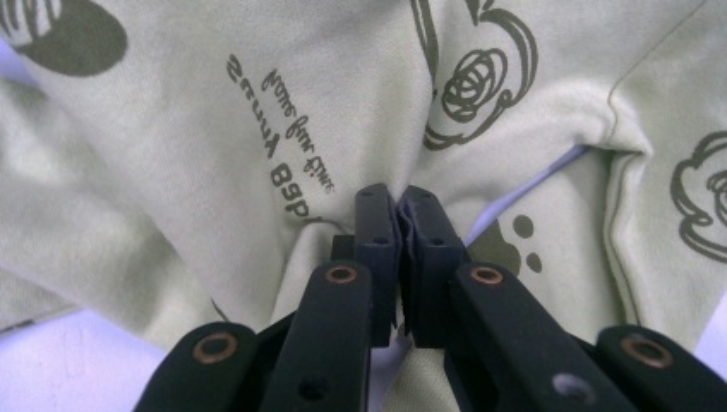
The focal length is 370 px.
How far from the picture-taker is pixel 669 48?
0.122 meters

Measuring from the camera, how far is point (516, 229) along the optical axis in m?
0.125

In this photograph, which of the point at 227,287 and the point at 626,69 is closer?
the point at 227,287

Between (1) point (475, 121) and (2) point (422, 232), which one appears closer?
(2) point (422, 232)

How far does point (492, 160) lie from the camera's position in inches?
4.55

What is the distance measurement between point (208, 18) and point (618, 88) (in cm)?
12.7

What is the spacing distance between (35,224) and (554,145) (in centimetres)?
14.8

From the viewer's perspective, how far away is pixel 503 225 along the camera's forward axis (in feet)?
0.408

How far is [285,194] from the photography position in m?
0.101

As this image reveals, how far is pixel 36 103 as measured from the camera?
0.310 feet

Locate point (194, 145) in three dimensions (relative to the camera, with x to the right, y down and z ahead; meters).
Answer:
(-0.040, -0.014, 0.088)

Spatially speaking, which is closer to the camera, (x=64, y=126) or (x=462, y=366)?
(x=462, y=366)

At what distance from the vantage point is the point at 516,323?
0.192 ft

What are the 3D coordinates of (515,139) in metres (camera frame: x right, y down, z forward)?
(0.047, -0.020, 0.116)

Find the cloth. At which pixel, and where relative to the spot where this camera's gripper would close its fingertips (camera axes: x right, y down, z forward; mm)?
[256,129], offset (-36, -26, -16)

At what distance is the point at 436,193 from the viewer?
0.388 feet

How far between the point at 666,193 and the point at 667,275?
27 millimetres

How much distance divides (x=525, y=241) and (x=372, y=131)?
0.066m
